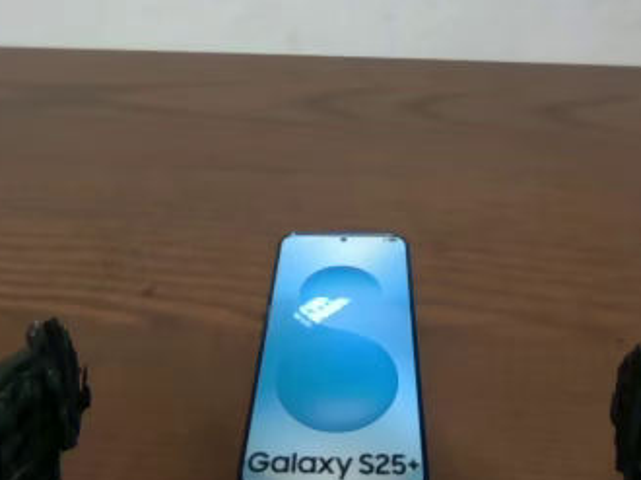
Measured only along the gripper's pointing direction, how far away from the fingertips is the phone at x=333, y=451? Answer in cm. 10.5 centimeters
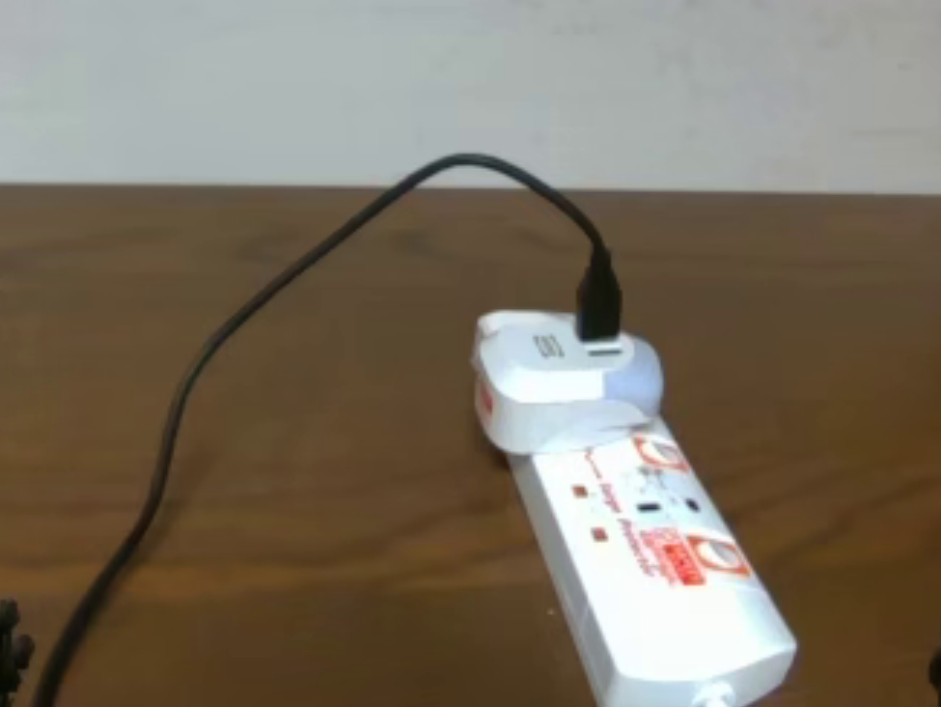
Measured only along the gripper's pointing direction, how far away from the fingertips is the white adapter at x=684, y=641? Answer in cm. 14.9 centimeters
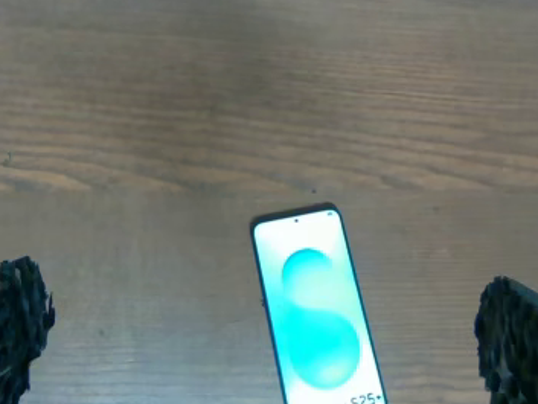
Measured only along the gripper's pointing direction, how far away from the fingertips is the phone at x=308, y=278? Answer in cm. 22.5 centimeters
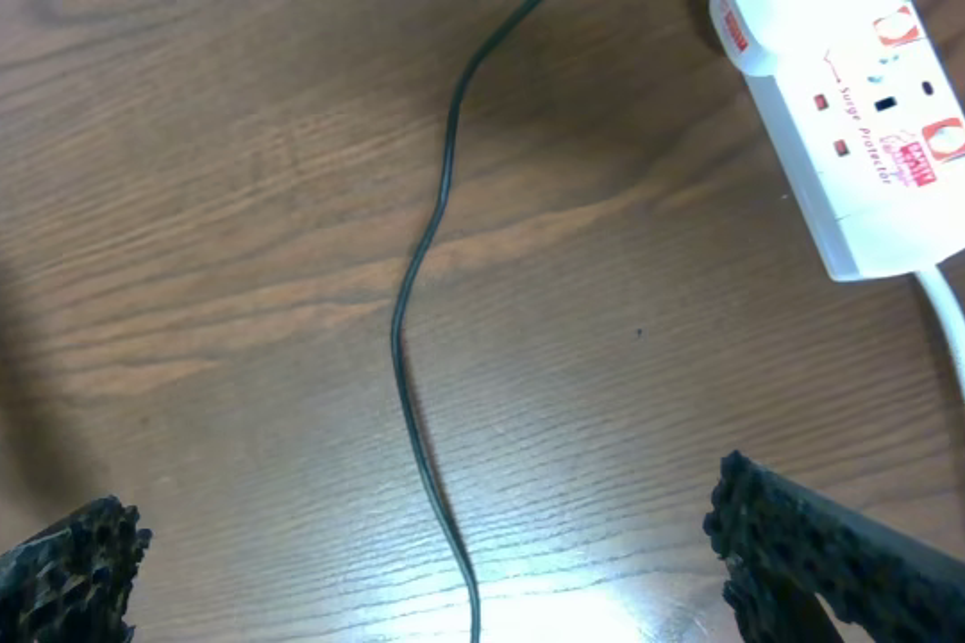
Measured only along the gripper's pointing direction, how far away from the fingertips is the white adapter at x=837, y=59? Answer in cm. 20.3 centimeters
